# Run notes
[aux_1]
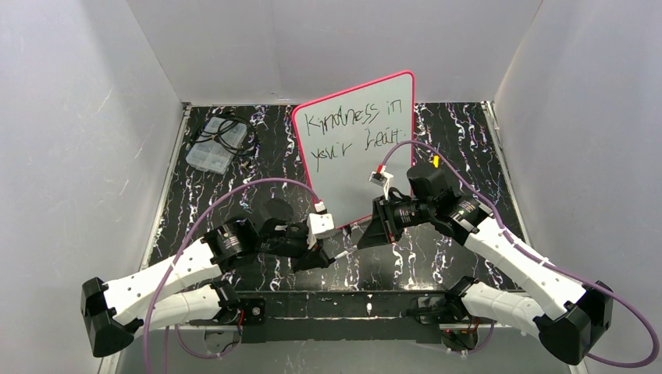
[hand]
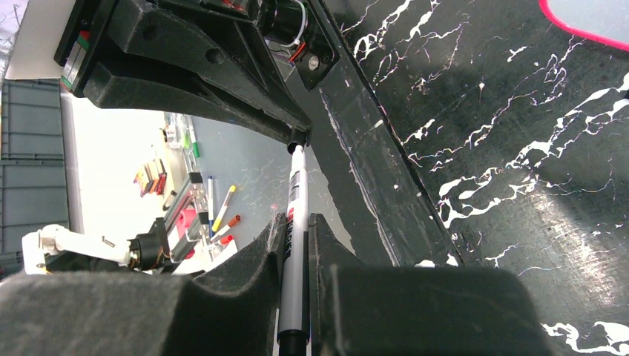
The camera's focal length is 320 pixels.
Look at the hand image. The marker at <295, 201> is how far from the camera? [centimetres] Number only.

15.2

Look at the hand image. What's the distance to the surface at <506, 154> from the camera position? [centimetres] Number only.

27.4

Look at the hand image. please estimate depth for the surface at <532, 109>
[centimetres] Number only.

25.8

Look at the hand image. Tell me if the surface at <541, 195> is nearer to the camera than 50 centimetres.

yep

